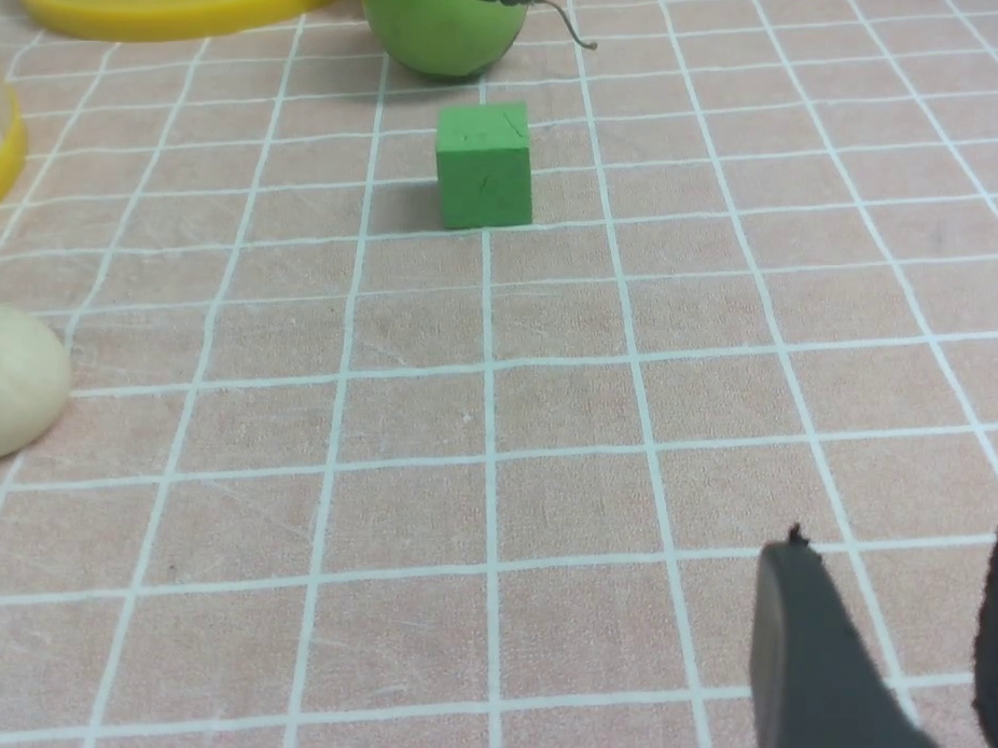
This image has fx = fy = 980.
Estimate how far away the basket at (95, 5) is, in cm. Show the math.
Actual size ≈ 15.9 cm
Edge pixels: (26, 7), (321, 7)
Size in the image = 321 − 26 = 295 px
Depth = focal length × actual size ÷ size in the image = 980 × 15.9 ÷ 295 = 52.8 cm
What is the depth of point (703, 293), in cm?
34.4
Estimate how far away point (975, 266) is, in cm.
34.5
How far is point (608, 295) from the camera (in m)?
0.346
